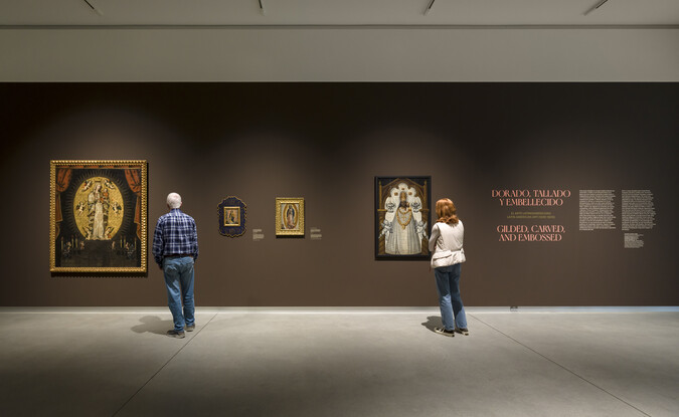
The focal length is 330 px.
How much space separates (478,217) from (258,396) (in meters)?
4.25

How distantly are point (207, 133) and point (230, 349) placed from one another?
344 centimetres

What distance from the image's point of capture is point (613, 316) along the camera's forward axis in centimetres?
518

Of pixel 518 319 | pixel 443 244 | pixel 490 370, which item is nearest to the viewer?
pixel 490 370

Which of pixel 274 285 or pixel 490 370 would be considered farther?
pixel 274 285

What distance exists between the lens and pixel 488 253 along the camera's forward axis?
17.7 ft

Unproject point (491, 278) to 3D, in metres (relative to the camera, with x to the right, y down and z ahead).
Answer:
(2.52, 1.17, 5.39)

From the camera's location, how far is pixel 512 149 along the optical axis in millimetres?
5469

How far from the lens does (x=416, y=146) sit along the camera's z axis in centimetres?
545

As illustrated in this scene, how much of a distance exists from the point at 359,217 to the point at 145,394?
142 inches

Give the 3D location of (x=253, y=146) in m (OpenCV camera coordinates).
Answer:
(-1.43, -1.04, 5.43)

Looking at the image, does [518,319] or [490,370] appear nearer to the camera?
[490,370]

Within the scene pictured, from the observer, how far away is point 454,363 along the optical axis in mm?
3445

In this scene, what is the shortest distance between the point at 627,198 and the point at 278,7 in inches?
253

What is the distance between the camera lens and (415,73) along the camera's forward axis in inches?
216

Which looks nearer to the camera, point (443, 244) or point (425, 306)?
point (443, 244)

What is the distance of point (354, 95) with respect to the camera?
546 cm

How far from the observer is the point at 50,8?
502cm

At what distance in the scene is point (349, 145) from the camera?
215 inches

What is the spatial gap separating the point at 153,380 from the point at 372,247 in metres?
3.42

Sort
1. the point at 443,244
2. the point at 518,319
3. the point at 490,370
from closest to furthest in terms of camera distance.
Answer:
1. the point at 490,370
2. the point at 443,244
3. the point at 518,319

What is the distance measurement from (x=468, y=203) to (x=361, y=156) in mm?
1945

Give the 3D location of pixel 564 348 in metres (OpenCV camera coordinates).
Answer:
(2.69, 1.67, 3.88)
